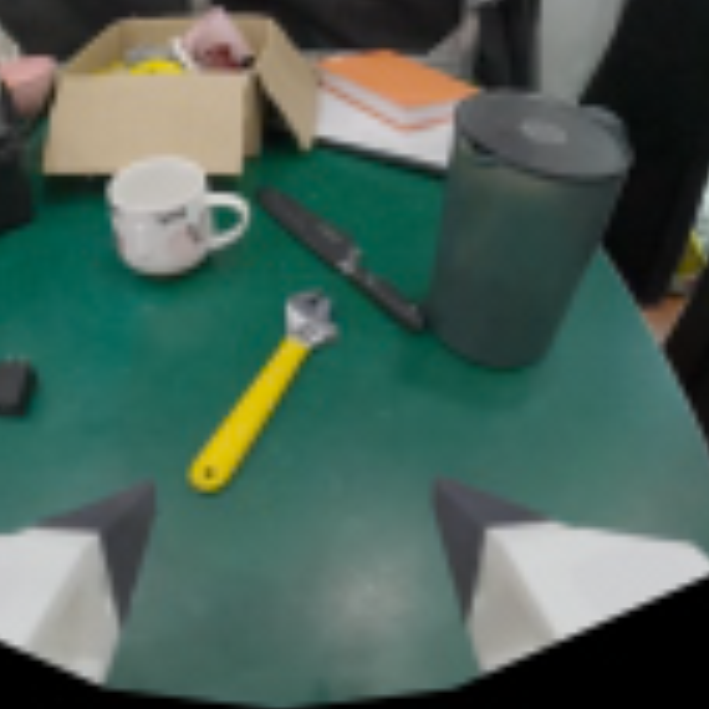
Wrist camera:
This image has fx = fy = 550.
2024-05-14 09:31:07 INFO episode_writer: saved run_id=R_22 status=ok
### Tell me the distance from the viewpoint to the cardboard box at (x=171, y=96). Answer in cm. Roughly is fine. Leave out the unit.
52

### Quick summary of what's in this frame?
A gripper faces a table holding a yellow-handled adjustable wrench, a dark knife, a white mug, a dark lidded pitcher, an open cardboard box and an orange book.

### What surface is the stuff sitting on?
A green tabletop

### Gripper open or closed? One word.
Open

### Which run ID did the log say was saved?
The saved run ID is R_22.

